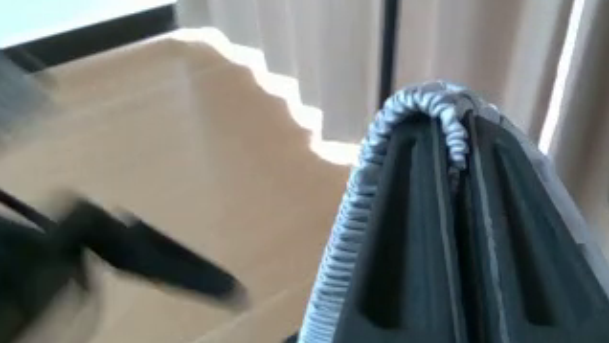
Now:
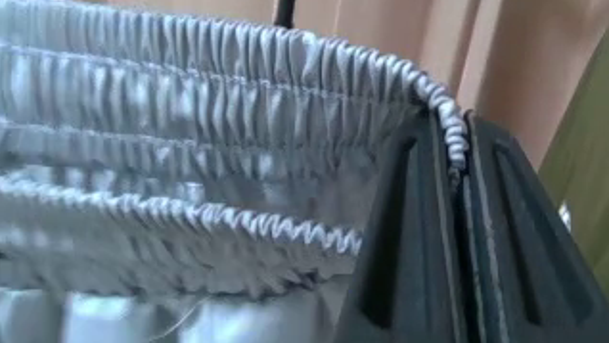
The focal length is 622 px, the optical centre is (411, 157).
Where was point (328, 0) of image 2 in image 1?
out of view
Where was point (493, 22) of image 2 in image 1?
out of view
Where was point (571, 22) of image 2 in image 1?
out of view
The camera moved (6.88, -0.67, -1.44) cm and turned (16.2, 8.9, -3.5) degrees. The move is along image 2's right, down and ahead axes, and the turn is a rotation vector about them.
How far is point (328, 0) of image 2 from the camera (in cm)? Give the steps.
Same point in image 1: out of view, so can't triangulate
Depth by eye ~ 85.6 cm
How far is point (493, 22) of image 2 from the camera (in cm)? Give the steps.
Same point in image 1: out of view, so can't triangulate
Depth by eye ~ 70.3 cm
